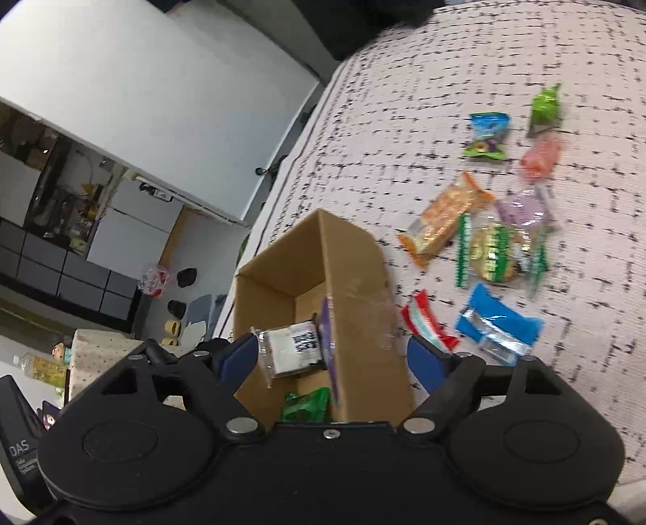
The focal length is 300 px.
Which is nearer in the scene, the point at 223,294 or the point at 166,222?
the point at 223,294

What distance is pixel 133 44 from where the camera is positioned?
32.53 inches

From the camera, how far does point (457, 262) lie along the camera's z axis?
0.262m

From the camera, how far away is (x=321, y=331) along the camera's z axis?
0.995ft

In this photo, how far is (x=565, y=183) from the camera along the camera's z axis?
0.648 feet

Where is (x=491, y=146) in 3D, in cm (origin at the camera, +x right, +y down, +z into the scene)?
(15.7, -11.7, 25.1)

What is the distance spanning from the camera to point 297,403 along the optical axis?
0.295 m

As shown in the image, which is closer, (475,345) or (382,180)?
(475,345)

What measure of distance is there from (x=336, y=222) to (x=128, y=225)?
2.455 meters

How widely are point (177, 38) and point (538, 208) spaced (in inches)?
59.82

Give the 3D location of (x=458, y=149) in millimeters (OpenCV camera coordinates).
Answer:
(141, -130, 298)

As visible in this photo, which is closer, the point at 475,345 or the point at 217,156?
the point at 475,345

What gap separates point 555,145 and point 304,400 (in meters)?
0.355

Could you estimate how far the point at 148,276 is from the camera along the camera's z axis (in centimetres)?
211.5

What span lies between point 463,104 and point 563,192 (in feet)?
0.574

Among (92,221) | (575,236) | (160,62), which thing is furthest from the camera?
(92,221)

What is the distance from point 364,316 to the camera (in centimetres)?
23.8

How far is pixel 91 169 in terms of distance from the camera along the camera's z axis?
2015 mm

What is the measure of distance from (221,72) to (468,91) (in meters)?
1.294

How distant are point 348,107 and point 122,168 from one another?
7.813 ft

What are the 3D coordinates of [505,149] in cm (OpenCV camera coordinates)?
(17.6, -11.8, 25.3)

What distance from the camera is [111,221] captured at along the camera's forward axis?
1.941 m

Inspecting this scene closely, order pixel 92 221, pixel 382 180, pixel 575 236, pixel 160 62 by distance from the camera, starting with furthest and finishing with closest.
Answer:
pixel 92 221, pixel 160 62, pixel 382 180, pixel 575 236
